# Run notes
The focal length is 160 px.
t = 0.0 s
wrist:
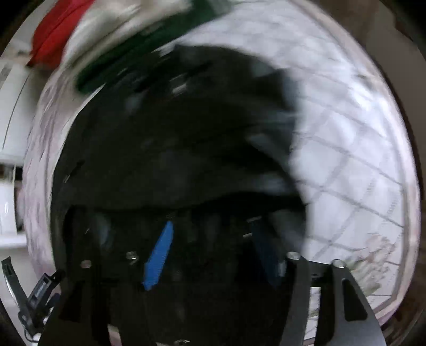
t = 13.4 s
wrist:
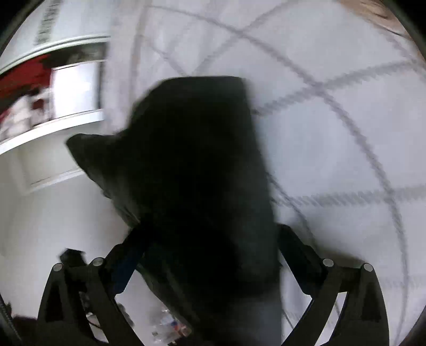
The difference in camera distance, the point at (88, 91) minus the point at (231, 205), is 87.6 centimeters.
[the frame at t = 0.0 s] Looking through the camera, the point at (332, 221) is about 11.3 centimeters away.
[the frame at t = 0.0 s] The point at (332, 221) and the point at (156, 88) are 24.2 centimeters apart.
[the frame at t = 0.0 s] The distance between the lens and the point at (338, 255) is 10.5 centimeters.
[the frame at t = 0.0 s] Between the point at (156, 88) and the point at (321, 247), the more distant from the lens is the point at (156, 88).
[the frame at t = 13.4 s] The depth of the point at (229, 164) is 10.1 centimeters.
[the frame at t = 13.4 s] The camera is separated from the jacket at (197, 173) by 10.5 centimeters.
